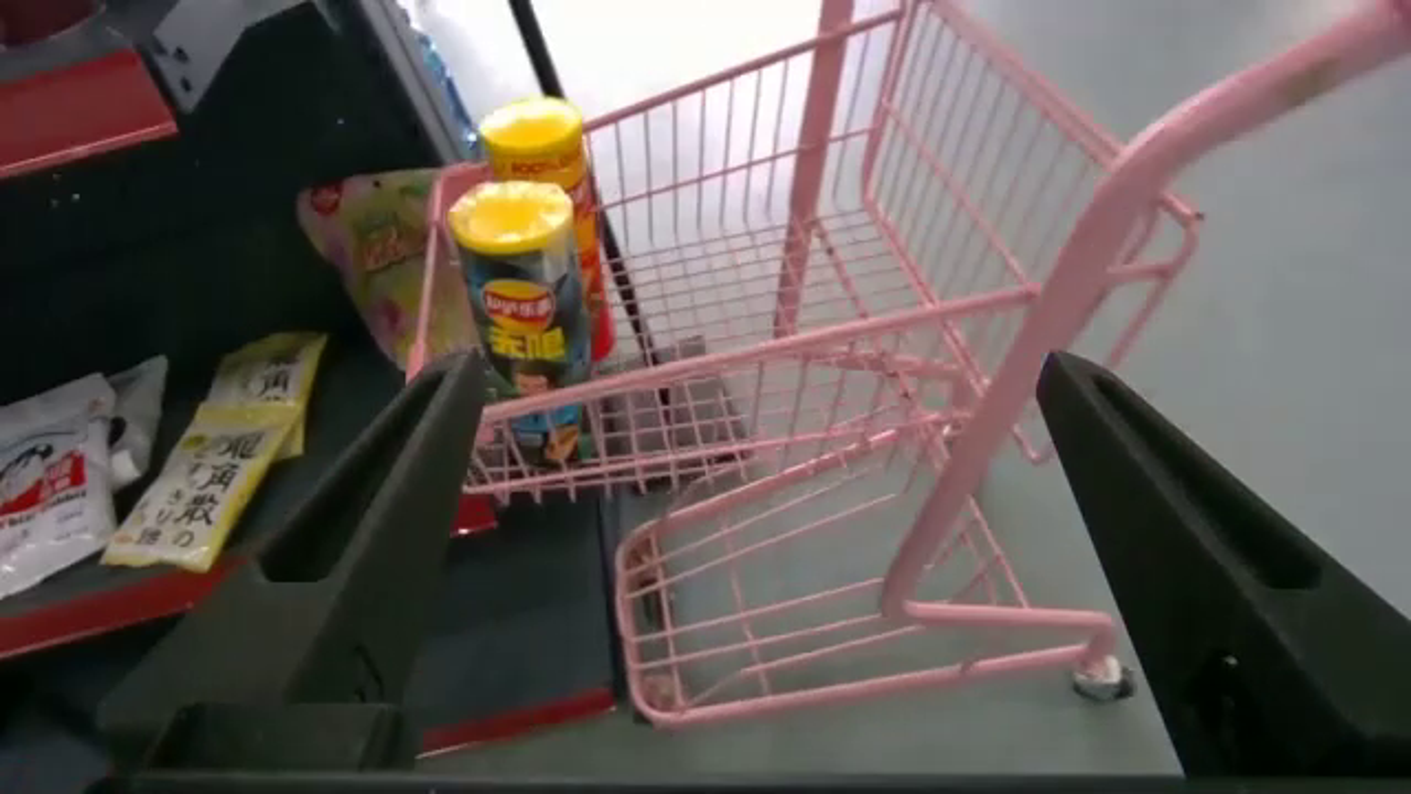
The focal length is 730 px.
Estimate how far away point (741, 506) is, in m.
1.16
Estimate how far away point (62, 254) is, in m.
0.76
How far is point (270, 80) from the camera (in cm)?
66.1
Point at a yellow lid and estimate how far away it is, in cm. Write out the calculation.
Position in the image: (508, 219)
Endpoints: (448, 218), (572, 218)
Span in pixels = 572 − 448 = 124 px
Real span ≈ 6.9 cm
Depth = focal length × real span / span in pixels = 730 × 6.9 / 124 = 40.6 cm
